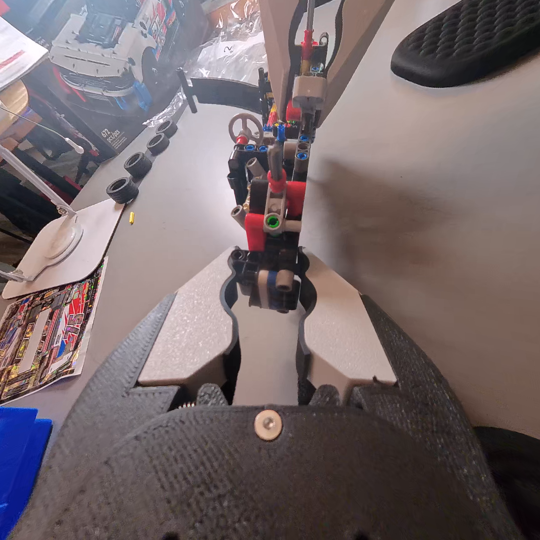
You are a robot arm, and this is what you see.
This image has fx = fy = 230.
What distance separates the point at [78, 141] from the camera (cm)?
Approx. 47.7 centimetres.
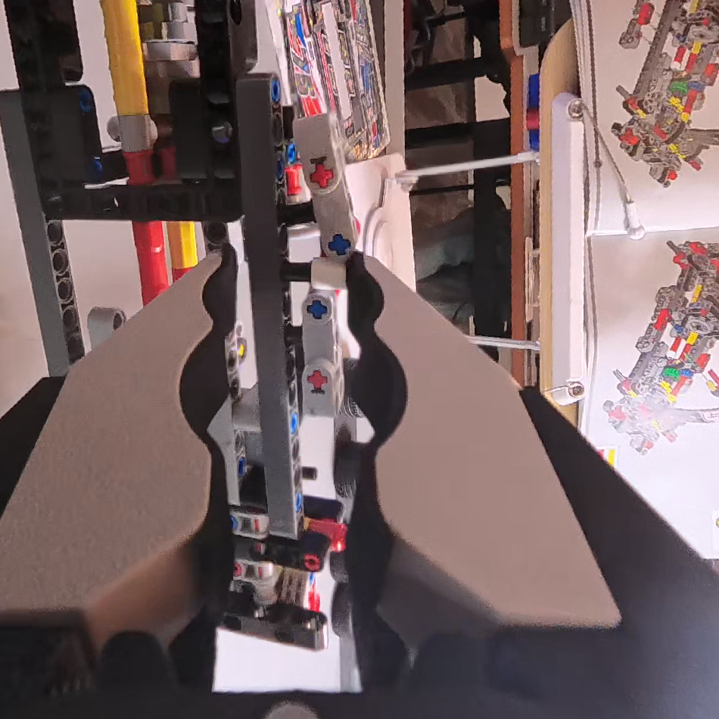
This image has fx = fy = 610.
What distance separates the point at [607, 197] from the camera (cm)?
Approx. 41.9 centimetres.
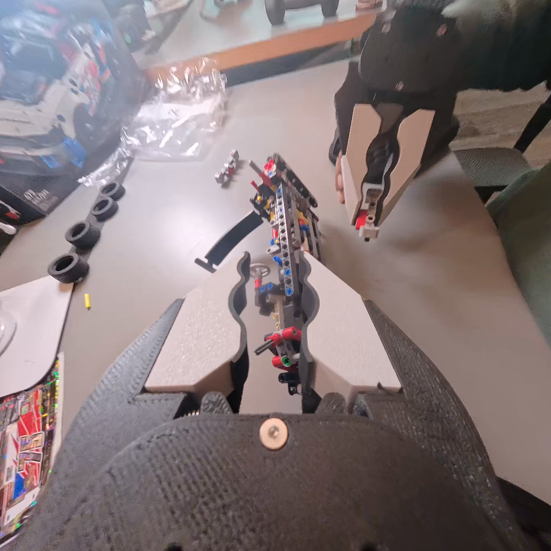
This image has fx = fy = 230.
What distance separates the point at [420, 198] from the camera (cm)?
Approx. 30.4 centimetres.
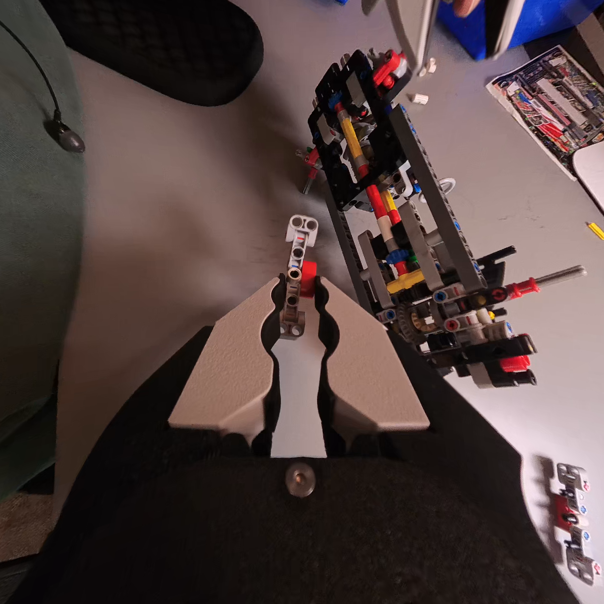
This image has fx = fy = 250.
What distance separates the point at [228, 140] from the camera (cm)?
Approx. 23.3 centimetres.
